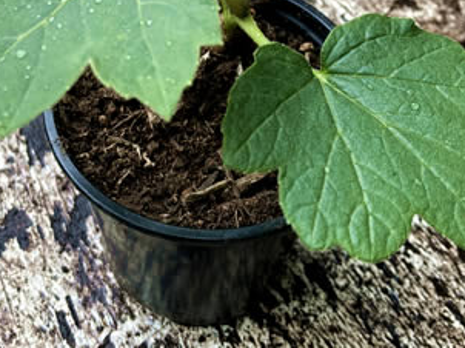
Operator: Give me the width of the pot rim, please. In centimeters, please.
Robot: About 9.8 cm.
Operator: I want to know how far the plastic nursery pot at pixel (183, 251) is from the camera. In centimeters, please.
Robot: About 41.7 cm.
